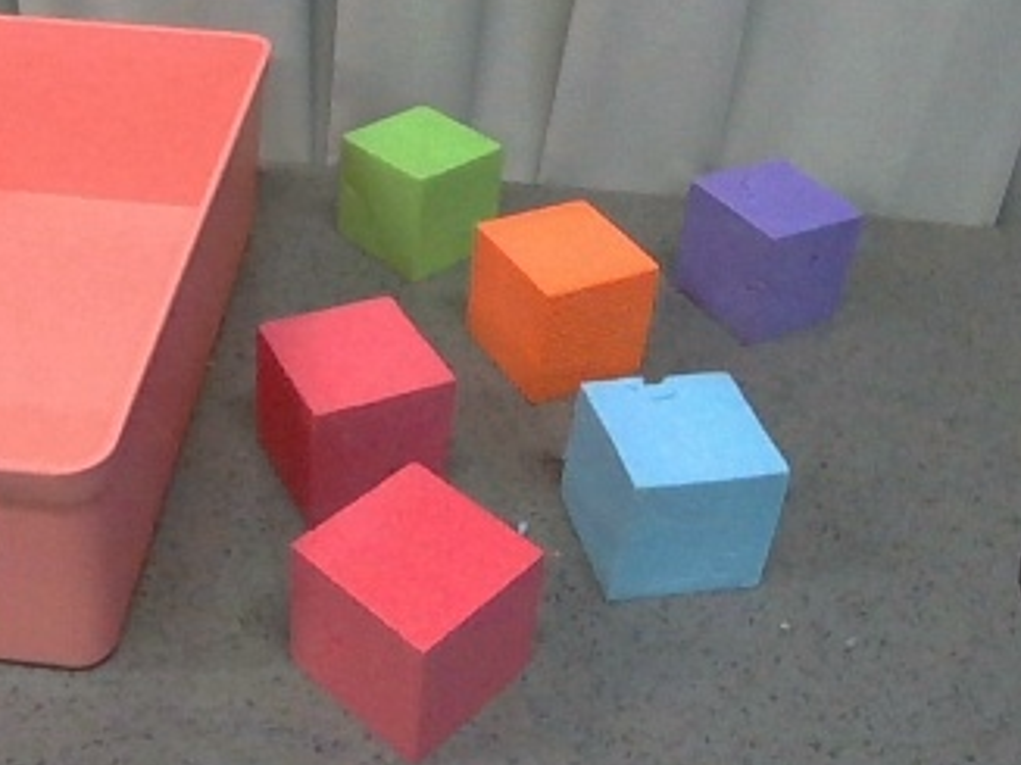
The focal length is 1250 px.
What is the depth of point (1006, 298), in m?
0.66
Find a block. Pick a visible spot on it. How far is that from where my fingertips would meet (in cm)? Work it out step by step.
Where the fingertips would meet: at (505, 525), depth ≈ 10.2 cm
Block: at (419, 585), depth ≈ 39.0 cm
Forward = object depth − fingertip depth = 39.0 − 10.2 = 28.8 cm
Right of the fingertips ≈ 0.2 cm
Down from the fingertips ≈ 7.1 cm
Total distance = √(forward² + right² + down²) = √(28.8² + 0.2² + 7.1²) = 29.7 cm
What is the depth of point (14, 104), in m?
0.66
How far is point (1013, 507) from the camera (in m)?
0.52
